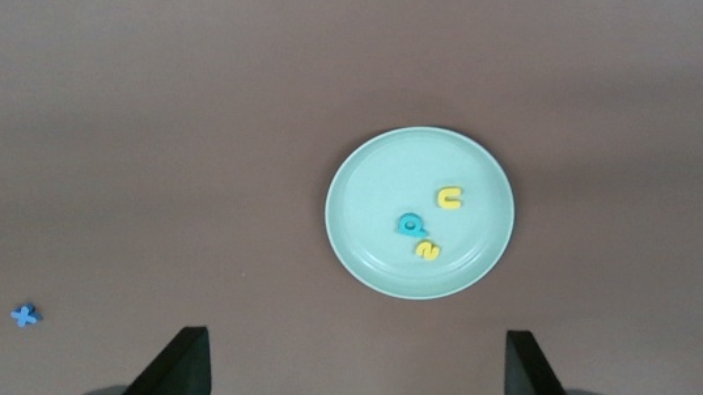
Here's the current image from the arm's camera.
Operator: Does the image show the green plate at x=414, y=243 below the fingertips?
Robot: no
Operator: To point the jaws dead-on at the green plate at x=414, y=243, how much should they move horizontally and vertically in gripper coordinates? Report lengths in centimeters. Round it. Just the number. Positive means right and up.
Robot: [4, -8]
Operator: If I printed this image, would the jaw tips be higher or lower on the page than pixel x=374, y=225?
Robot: lower
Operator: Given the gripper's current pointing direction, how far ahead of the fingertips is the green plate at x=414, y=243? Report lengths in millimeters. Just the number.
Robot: 396
